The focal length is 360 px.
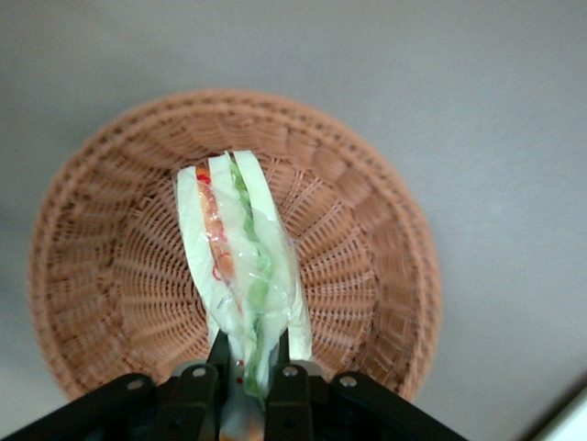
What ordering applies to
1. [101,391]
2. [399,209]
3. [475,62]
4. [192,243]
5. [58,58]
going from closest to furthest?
1. [101,391]
2. [192,243]
3. [399,209]
4. [475,62]
5. [58,58]

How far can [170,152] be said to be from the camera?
254 millimetres

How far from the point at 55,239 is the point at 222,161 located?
16.5 cm

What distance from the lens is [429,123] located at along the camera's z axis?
26.5cm

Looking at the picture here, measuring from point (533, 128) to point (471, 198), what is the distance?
0.066 m

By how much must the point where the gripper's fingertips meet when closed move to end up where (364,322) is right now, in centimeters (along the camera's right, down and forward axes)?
(6.7, 2.6, 12.1)

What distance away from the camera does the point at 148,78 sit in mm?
274

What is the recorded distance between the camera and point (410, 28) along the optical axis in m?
0.254

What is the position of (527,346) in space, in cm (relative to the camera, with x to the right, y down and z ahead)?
(19.2, 10.1, 29.3)

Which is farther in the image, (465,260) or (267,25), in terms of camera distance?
(465,260)

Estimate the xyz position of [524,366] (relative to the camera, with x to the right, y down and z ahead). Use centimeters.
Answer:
(19.1, 11.8, 29.6)

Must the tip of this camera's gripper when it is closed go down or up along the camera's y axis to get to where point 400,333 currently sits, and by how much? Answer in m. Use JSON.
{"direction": "down", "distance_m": 0.026}

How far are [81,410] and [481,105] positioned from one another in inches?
11.39

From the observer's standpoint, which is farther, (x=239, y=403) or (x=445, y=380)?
(x=445, y=380)

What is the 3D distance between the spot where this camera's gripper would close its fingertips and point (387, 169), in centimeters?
12.7

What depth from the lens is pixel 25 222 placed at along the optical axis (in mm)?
305

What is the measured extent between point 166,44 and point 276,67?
8.6cm

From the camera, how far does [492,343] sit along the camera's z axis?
0.295 m

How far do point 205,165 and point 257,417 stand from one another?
0.354ft

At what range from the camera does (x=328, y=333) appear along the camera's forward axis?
28.6cm

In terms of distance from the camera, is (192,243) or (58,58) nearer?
(192,243)

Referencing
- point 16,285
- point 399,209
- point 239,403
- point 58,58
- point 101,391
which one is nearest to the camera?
point 101,391

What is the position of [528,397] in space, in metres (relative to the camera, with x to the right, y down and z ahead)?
(0.198, 0.146, 0.301)

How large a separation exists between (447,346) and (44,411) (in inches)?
14.90

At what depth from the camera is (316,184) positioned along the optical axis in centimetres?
26.8

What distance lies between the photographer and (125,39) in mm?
270

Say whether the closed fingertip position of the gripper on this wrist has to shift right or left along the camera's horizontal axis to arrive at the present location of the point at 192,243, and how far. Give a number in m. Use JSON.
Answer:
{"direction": "left", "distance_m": 0.032}
